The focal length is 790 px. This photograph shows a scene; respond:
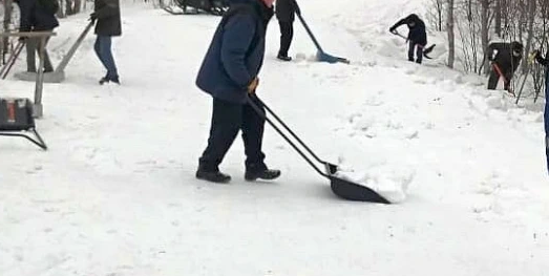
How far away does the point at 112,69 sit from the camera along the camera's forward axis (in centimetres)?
1275

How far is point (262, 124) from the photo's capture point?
7.01 meters

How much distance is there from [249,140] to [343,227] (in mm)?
1592

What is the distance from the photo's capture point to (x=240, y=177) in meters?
7.29

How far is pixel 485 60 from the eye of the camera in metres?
23.9

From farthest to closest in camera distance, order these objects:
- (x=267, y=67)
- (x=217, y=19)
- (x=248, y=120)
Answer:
(x=217, y=19)
(x=267, y=67)
(x=248, y=120)

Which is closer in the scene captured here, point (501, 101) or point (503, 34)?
point (501, 101)

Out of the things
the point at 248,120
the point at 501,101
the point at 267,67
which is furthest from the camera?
the point at 267,67

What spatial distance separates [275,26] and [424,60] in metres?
5.90

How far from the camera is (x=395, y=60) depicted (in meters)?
22.6

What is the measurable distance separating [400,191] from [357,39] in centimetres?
1878

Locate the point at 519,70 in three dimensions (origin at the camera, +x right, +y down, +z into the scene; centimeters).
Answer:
(765, -210, 2420)

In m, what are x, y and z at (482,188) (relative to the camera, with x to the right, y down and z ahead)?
(1.88, 0.46, 7.07)

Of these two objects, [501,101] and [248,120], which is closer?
[248,120]

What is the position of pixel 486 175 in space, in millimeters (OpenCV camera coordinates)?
(2052, 369, 7542)

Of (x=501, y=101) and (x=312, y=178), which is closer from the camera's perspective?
(x=312, y=178)

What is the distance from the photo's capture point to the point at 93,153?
26.3ft

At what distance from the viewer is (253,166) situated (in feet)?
23.3

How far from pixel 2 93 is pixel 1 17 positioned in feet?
59.9

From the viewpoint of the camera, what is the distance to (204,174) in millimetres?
7006

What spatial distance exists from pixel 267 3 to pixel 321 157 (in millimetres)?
2453

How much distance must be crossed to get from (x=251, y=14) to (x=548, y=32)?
2006 cm

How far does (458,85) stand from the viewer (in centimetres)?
1338
